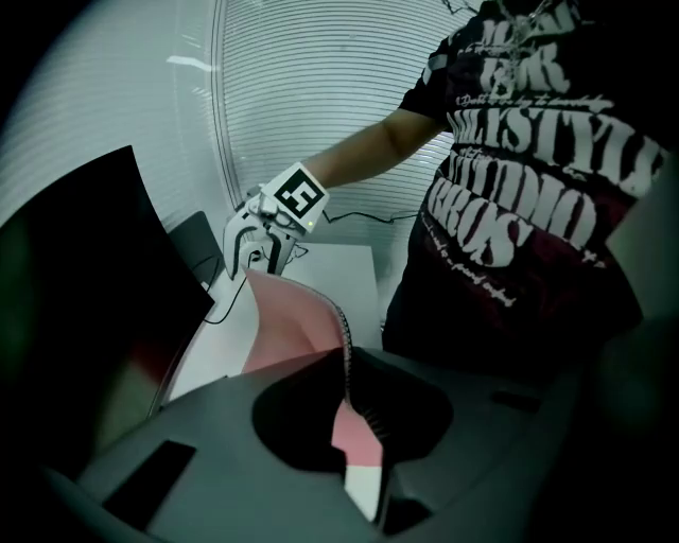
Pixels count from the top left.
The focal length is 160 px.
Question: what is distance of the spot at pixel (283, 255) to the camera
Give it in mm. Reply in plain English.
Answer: Relative to the camera, the spot at pixel (283, 255) sits at a depth of 264 millimetres.

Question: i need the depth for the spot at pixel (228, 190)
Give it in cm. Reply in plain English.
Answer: The estimated depth of the spot at pixel (228, 190) from the camera is 56.3 centimetres.

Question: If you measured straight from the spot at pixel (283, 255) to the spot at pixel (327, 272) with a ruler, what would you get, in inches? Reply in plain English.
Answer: Between the spot at pixel (283, 255) and the spot at pixel (327, 272), the distance is 12.9 inches.

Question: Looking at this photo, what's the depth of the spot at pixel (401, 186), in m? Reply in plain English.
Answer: From where the picture was taken, the spot at pixel (401, 186) is about 0.583 metres away.

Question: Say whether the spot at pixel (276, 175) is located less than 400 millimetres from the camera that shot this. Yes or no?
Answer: no

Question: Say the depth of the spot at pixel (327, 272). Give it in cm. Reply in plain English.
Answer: Along the camera's viewing axis, the spot at pixel (327, 272) is 58.7 centimetres out.

